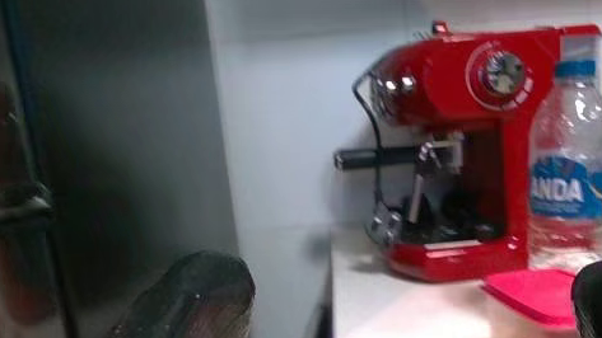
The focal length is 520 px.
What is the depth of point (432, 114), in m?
0.576
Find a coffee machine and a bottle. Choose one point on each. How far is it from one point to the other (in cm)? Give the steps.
Coffee machine: at (469, 89), depth ≈ 55.9 cm
Bottle: at (573, 141), depth ≈ 37.2 cm
Gap across the image ≈ 9.5 cm
Depth gap = 55.9 - 37.2 = 18.7 cm
Total distance = sqrt(gap across the image^2 + depth gap^2) = sqrt(9.5^2 + 18.7^2) = 21.0 cm
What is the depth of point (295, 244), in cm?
79.5
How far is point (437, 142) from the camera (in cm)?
60.6
